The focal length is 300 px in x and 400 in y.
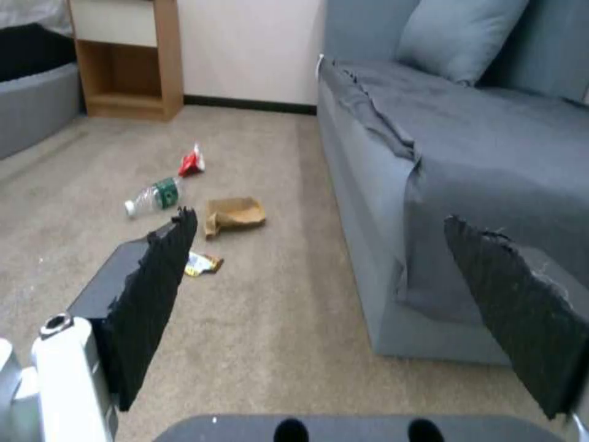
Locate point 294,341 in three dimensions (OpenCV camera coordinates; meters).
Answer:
(-0.003, 0.182, 0.608)

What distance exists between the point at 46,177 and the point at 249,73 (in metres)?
1.123

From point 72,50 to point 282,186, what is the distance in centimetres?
121.2

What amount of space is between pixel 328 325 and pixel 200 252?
367mm

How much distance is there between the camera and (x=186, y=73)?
1780mm

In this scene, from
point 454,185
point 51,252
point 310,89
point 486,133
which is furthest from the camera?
point 310,89

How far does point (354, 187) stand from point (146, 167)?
833mm

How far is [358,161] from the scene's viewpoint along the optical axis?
662mm

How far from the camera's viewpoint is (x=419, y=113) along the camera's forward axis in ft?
2.123

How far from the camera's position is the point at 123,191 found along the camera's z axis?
0.991m

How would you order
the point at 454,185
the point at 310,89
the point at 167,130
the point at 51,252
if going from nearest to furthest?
the point at 454,185 < the point at 51,252 < the point at 167,130 < the point at 310,89

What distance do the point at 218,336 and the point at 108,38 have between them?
136.0 cm

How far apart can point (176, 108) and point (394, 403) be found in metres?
1.618

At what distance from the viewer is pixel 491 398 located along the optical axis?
1.787 feet

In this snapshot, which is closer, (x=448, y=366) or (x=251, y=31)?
(x=448, y=366)

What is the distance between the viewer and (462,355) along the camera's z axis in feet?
1.913

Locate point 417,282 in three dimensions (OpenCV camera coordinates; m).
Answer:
(0.186, 0.070, 0.455)

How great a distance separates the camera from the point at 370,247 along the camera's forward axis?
0.612 meters

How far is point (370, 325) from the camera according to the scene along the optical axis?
62.3cm

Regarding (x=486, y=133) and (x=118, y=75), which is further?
(x=118, y=75)

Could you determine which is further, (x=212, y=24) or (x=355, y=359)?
(x=212, y=24)

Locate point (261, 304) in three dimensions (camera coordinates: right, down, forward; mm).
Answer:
(-76, 139, 673)

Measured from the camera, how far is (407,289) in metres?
0.461
